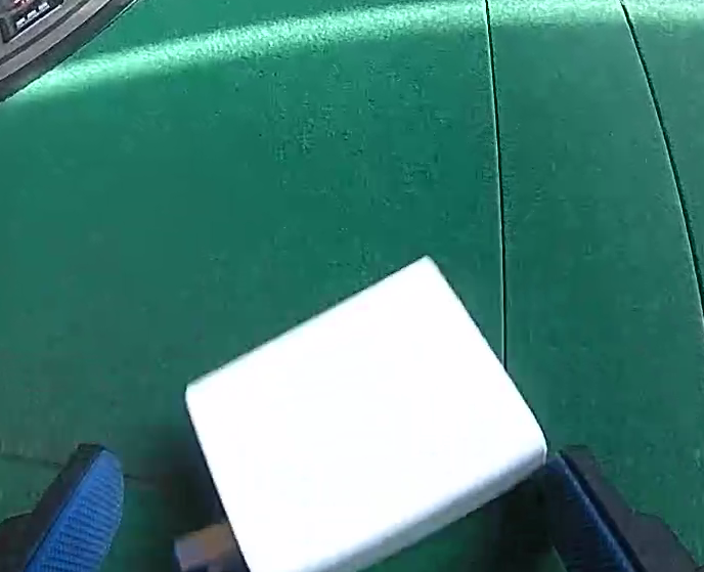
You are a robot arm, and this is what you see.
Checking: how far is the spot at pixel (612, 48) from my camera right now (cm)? Approximately 17.9 cm.
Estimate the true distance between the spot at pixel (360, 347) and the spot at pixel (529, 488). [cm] roughly 4.7 cm
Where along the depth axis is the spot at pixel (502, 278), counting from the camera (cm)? Around 14.8 cm.
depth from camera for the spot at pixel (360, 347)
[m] The spot at pixel (360, 347) sits about 0.115 m away.
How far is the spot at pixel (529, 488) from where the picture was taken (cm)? Close to 12.2 cm.
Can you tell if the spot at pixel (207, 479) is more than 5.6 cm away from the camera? Yes
